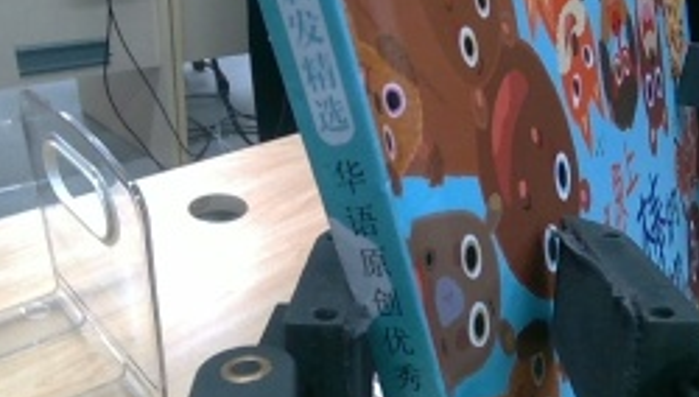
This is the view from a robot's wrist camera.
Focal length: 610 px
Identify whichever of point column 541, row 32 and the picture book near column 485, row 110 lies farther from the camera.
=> point column 541, row 32
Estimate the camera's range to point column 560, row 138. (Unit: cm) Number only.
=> 11.8
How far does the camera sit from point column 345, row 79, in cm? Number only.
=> 6.8
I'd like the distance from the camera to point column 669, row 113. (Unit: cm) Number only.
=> 22.1
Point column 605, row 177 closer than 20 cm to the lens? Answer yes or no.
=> yes
